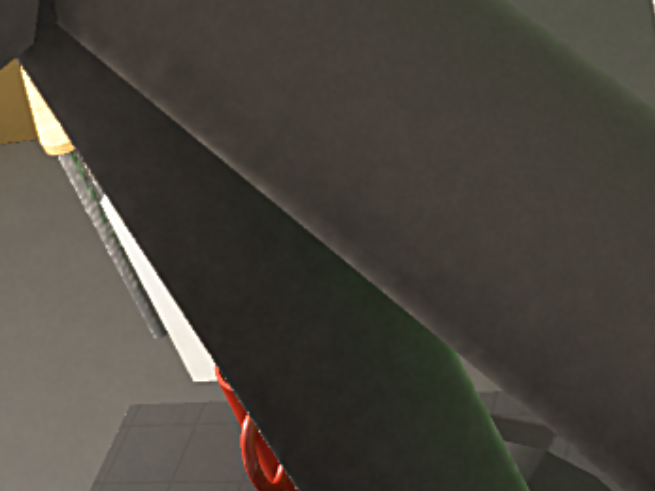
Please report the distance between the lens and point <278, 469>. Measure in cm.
98.1
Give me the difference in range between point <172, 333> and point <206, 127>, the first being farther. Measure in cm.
209.6
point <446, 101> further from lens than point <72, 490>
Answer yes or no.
no
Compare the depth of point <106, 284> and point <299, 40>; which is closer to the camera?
point <299, 40>
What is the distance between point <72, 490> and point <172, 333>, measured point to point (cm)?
31.9
